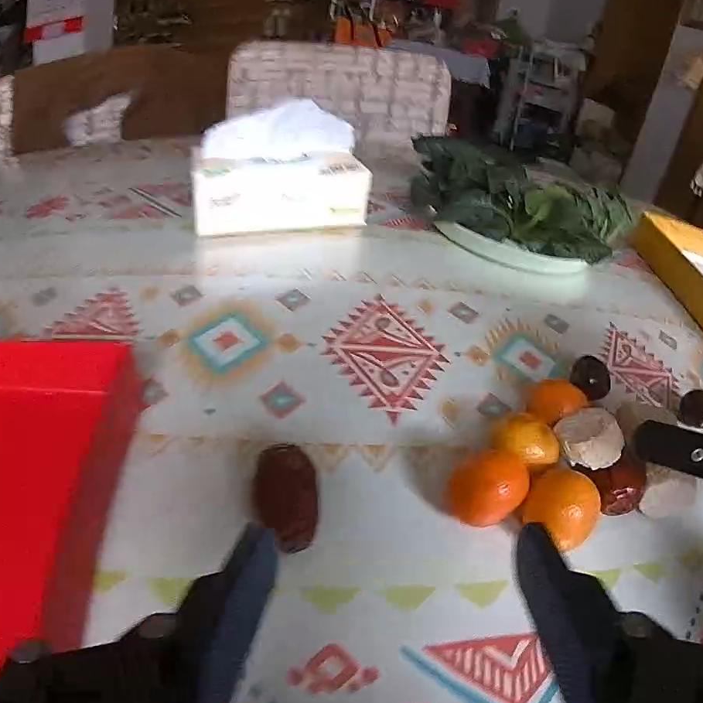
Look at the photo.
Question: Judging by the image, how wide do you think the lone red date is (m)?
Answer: 0.027 m

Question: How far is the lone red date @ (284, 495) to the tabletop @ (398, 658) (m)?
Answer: 0.075 m

